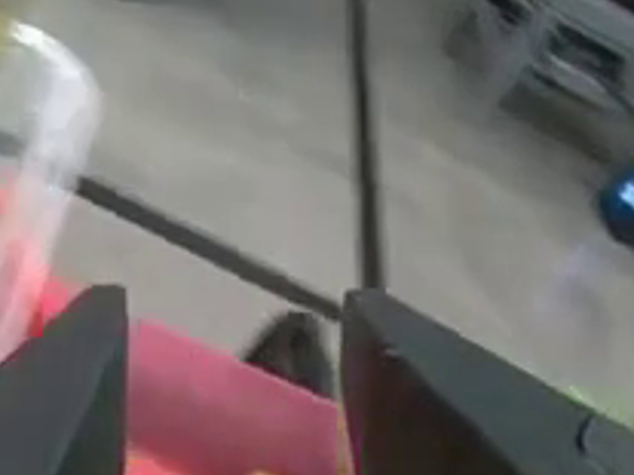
**Question:** Does the surface at (286, 231) lie beyond 0.98 m of the camera?
**Answer:** Yes

**Question:** For this image, is the surface at (623, 458) less than 0.04 m away from the camera?
**Answer:** No

**Question:** Work out how far the surface at (252, 26) is from the camera's viewpoint.
**Answer:** Roughly 3.19 m

**Question:** Depth estimate for the surface at (482, 197), please.
**Answer:** Roughly 3.12 m

